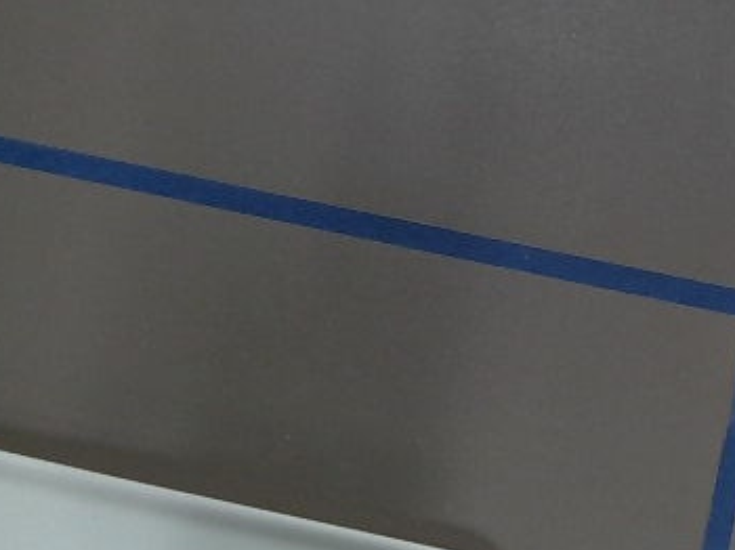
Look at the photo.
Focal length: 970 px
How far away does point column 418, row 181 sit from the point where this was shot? Roughly 0.37 m.
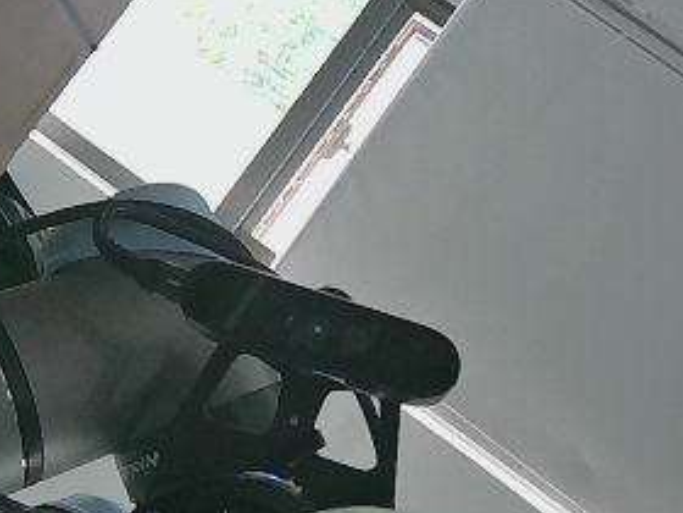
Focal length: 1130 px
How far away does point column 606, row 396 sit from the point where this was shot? Roughly 2.32 m.
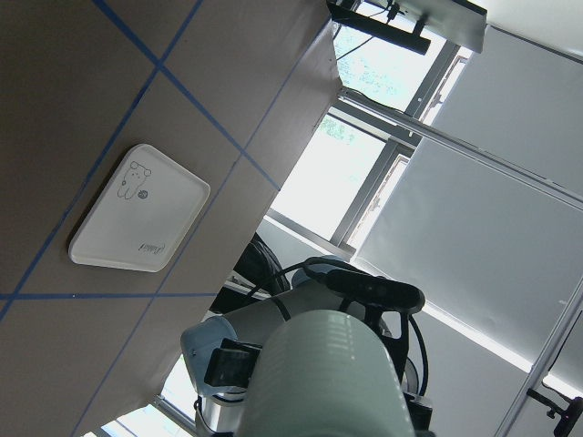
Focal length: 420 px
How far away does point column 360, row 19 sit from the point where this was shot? Roughly 1.14 m.
